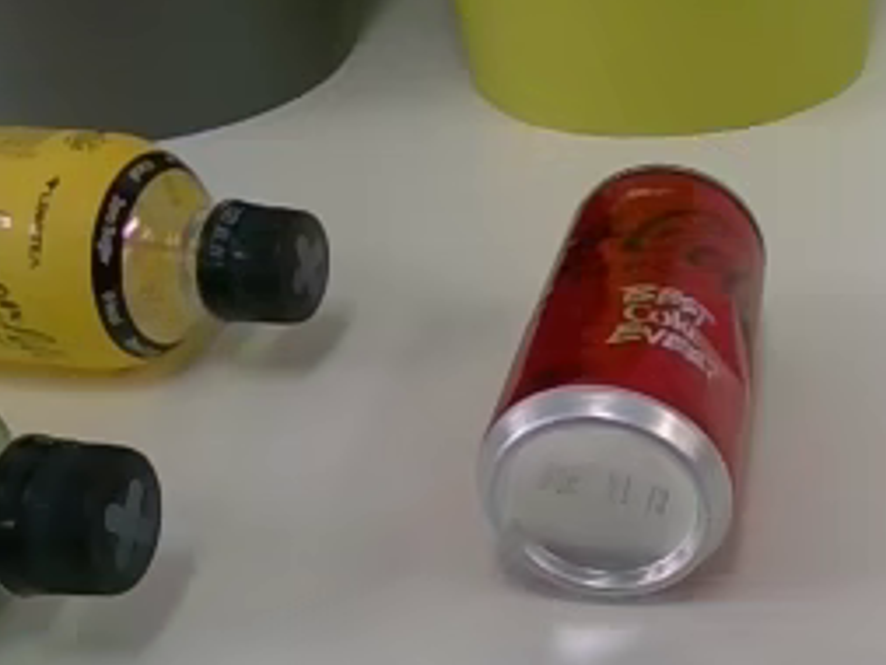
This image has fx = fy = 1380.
Q: If x increases rightward in the image, is the image x of the yellow label @ (15, 246) minus the image x of the small red can @ (621, 432) negative or positive?
A: negative
Q: Scanning the image column by column from left to right, which do you reach first, the small red can @ (621, 432) or the yellow label @ (15, 246)?
A: the yellow label
